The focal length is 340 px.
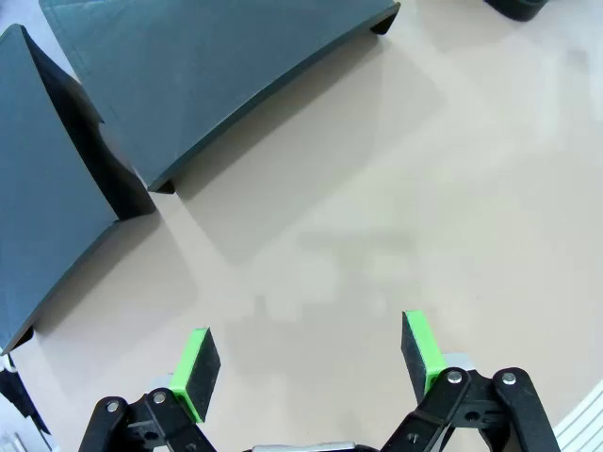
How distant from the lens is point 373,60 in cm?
25.6

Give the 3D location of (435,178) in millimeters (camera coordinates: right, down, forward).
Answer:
(97, -40, 240)

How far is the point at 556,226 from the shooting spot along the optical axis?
220 mm

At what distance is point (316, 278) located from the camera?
247mm

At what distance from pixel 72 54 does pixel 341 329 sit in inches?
11.73

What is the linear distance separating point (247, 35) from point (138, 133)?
9.7 centimetres

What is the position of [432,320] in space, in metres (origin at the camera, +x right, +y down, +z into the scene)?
(0.093, 0.064, 0.230)

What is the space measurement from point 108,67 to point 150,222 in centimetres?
13.4

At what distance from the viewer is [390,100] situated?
0.251 metres

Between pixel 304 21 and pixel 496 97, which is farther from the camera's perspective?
pixel 496 97

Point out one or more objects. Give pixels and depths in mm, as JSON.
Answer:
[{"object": "trays", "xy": [47, 188], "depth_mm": 207}]

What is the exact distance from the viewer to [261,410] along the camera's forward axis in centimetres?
24.3

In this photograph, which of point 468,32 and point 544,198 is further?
point 468,32

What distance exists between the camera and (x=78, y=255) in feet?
0.688

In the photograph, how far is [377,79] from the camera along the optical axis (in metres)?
0.254

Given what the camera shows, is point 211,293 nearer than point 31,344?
Yes

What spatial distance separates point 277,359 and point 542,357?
21.2 centimetres

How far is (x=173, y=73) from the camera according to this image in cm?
19.9
